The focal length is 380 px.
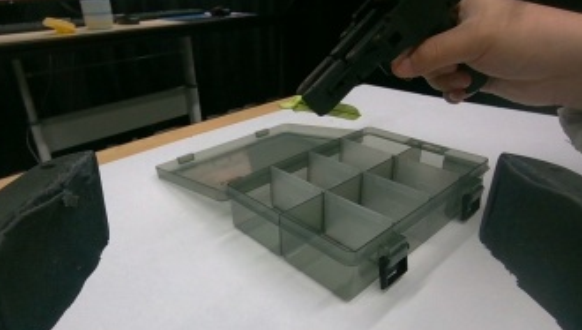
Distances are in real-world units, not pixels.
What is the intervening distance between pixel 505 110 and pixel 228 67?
5.776 feet

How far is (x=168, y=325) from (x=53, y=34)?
1.227 metres

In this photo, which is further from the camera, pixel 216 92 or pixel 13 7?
pixel 216 92

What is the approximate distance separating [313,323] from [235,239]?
0.107 m

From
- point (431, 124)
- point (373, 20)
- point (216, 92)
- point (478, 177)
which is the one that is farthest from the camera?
point (216, 92)

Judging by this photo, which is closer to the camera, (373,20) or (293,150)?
(373,20)

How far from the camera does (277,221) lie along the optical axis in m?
0.269

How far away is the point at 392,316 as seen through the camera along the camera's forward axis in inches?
9.32

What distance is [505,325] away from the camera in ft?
0.754

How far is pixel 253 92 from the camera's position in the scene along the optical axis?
235.6 cm

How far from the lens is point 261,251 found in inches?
11.73

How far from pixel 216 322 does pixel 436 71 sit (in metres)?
0.246

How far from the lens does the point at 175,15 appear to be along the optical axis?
5.032 feet

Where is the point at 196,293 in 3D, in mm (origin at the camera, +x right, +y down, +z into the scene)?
(-64, 88, 254)

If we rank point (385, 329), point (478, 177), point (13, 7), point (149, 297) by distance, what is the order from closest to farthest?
point (385, 329), point (149, 297), point (478, 177), point (13, 7)

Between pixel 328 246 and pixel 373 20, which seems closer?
pixel 328 246

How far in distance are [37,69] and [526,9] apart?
5.941ft

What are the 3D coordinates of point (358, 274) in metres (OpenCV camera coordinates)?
(0.043, 0.070, 0.243)

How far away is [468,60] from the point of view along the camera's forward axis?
0.279 metres

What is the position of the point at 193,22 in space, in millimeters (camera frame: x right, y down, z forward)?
(-348, -505, 1355)

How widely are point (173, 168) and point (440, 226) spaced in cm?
27.8

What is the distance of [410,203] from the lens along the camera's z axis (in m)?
0.305

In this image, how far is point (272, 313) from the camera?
0.238 metres
